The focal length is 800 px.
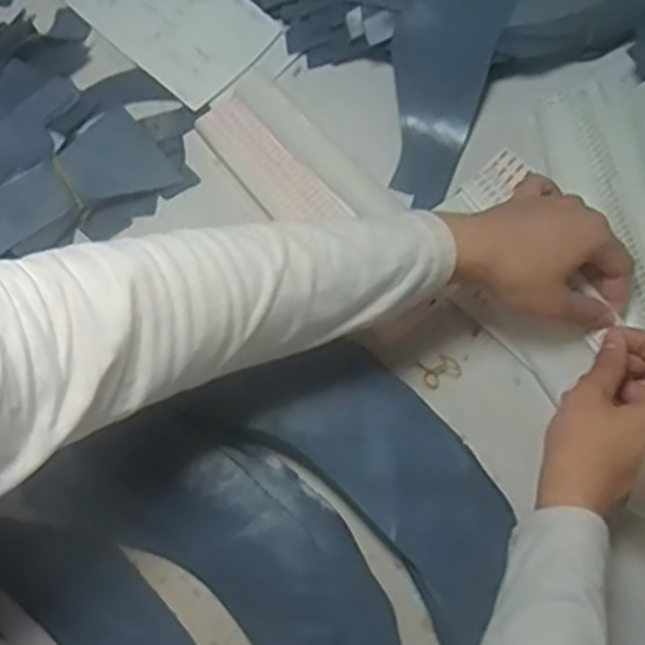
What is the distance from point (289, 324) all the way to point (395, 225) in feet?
0.252

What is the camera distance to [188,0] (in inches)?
23.30

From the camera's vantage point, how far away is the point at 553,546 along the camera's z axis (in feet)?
1.350

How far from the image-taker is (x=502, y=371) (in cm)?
52.8

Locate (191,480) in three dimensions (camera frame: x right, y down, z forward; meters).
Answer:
(-0.081, 0.098, 0.480)

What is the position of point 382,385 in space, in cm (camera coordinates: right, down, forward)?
(3.5, 3.9, 48.1)

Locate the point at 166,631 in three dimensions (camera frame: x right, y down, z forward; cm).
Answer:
(-9.4, 18.7, 46.2)

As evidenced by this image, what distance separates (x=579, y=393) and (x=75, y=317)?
29.0 centimetres

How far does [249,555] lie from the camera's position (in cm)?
47.3

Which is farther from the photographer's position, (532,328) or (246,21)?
(246,21)

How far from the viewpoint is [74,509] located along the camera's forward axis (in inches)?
18.50

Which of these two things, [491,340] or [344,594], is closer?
[344,594]

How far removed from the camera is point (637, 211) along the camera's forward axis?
1.802 feet

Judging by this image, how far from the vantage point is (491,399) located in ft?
1.724

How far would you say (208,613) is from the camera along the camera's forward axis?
470 mm

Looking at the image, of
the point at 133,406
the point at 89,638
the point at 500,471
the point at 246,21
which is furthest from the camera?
the point at 246,21

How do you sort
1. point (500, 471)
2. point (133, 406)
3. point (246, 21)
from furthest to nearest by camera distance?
point (246, 21) > point (500, 471) > point (133, 406)

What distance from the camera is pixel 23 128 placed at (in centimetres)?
52.2

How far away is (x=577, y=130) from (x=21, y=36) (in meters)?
0.368

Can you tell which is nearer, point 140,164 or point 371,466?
point 371,466

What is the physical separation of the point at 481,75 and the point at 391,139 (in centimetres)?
7.0

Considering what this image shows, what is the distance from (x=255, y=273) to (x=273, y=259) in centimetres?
1.3

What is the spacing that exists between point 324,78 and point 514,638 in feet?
1.276
